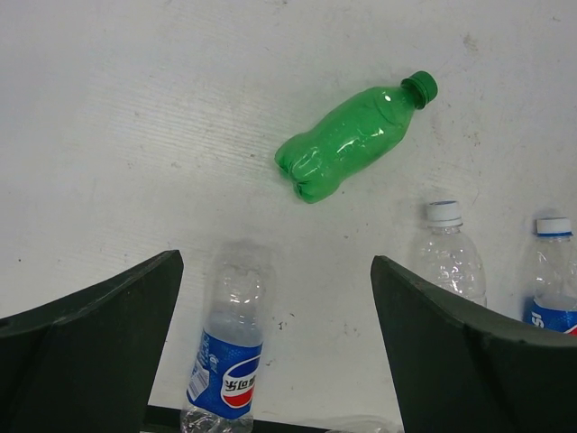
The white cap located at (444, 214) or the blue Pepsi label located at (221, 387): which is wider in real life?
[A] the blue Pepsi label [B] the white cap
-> [A] the blue Pepsi label
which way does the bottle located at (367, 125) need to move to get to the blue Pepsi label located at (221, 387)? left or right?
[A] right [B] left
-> [B] left
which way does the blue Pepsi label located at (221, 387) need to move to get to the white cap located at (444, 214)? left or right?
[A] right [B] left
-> [A] right
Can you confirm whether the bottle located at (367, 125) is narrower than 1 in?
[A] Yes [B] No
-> [B] No
